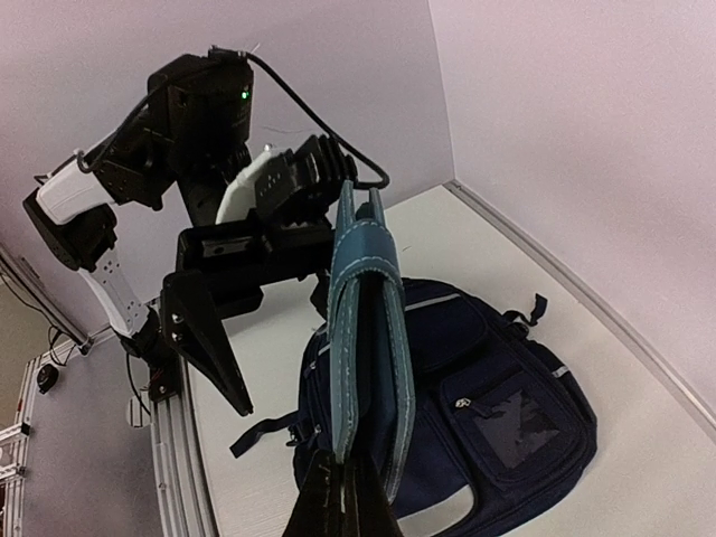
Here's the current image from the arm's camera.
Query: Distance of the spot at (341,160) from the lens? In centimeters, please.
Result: Its depth is about 17 cm.
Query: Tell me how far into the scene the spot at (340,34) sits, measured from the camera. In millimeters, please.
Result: 663 mm, roughly.
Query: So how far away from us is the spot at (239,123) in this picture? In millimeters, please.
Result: I'd say 239 mm.
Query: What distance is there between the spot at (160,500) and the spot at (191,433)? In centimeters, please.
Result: Straight line: 14 cm.
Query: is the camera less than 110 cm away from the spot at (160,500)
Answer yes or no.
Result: yes
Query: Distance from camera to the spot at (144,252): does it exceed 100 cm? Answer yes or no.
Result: no
